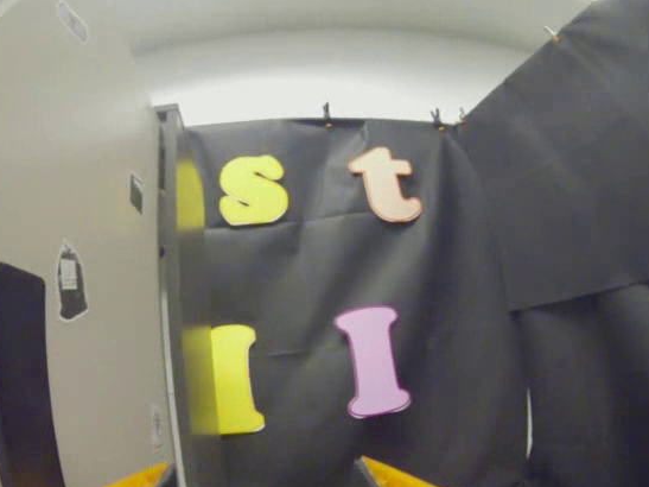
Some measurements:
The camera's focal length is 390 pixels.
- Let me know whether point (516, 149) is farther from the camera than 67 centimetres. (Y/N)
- Y
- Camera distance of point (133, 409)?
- 26.6 centimetres
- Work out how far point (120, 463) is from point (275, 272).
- 73.9 centimetres
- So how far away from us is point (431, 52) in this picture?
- 126.3 centimetres
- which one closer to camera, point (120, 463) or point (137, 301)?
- point (120, 463)
